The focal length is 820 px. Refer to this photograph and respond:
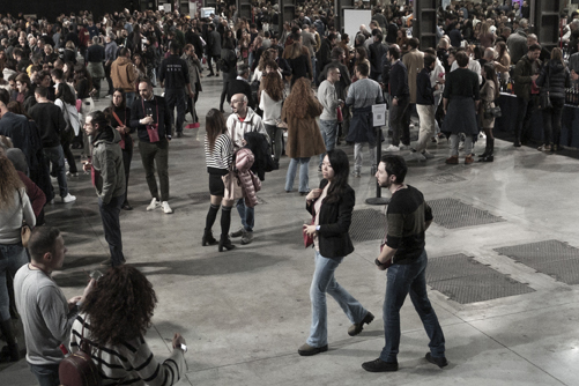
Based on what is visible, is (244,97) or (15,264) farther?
(244,97)

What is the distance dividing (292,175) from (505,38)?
956cm

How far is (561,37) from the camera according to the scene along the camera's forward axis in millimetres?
19798

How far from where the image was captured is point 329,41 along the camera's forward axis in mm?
18350

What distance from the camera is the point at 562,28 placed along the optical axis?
22.5 metres

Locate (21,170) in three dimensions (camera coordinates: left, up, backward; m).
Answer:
(2.57, 0.22, -7.69)

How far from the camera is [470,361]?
639 centimetres

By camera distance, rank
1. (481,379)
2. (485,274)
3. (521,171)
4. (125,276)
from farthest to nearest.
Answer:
(521,171) > (485,274) > (481,379) > (125,276)

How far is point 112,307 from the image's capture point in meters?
3.74

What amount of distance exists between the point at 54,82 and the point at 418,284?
308 inches

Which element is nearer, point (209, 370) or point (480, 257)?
point (209, 370)

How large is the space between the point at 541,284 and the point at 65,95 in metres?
7.01

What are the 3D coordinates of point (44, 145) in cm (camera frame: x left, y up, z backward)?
(315, 62, -1033)

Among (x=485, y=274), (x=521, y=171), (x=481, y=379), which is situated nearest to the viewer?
(x=481, y=379)

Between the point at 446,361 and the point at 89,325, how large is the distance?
11.0ft

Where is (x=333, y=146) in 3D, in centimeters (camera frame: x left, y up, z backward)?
(-61, 67, -1175)

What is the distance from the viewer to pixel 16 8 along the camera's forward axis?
5382 cm

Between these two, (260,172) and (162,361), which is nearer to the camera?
(162,361)

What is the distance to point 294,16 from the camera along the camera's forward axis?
102 feet

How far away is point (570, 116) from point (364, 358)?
8.74m

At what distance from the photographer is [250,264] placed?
28.3ft

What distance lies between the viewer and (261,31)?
2239cm

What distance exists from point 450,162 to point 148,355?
9.86 metres
